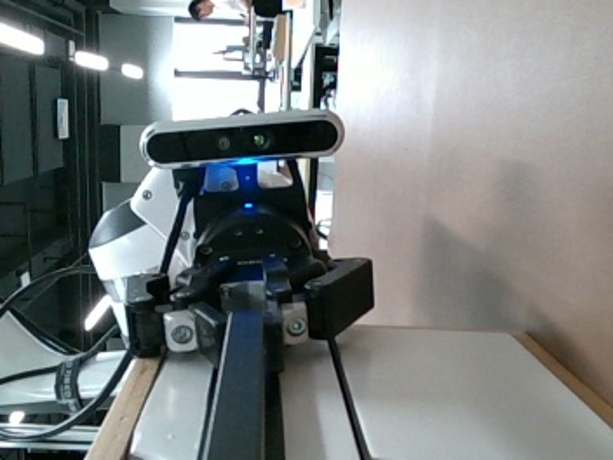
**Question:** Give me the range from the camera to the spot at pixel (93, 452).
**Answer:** Around 21.9 centimeters.

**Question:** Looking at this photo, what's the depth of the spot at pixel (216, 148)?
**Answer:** Around 33.8 centimeters.

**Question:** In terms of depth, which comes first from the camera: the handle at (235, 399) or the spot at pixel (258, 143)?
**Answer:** The handle at (235, 399).

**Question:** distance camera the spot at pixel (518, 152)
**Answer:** Around 41.4 centimeters.

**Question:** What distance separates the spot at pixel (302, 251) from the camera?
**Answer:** Around 33.4 centimeters.

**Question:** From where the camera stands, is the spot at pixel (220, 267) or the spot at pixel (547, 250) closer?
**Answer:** The spot at pixel (220, 267).

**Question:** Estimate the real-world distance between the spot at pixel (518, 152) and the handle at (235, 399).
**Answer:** Around 29.0 centimeters.

